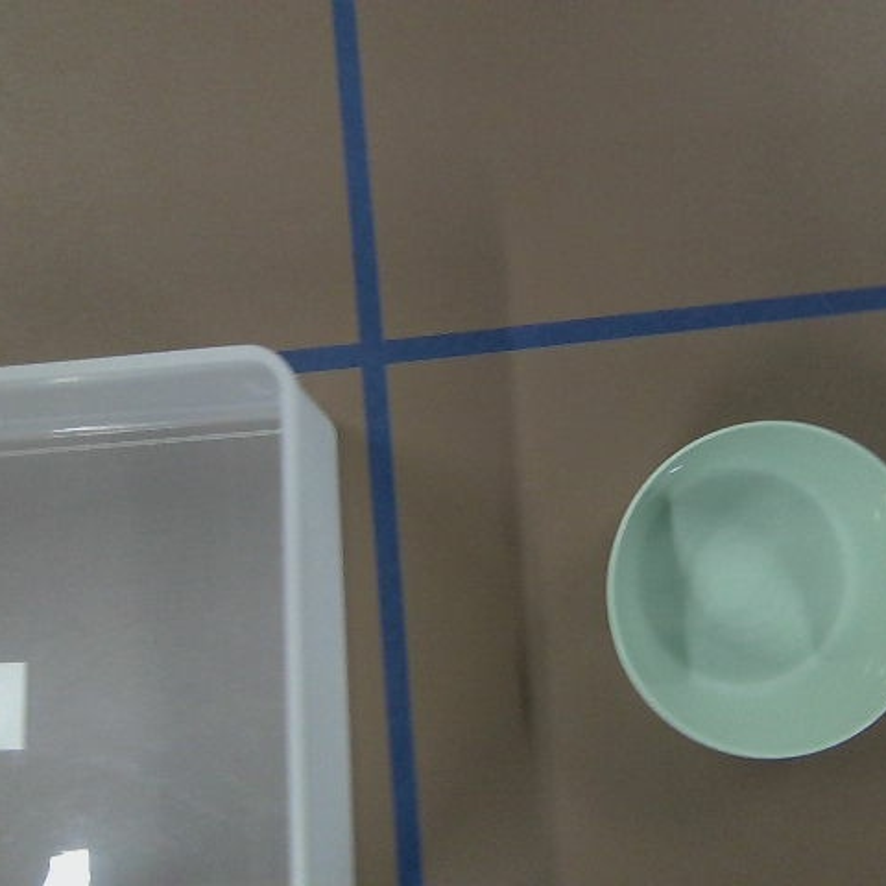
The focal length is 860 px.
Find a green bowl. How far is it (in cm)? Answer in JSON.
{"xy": [774, 558], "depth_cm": 35.3}
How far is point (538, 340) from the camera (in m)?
0.357
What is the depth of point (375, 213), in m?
0.359
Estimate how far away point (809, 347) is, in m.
0.360
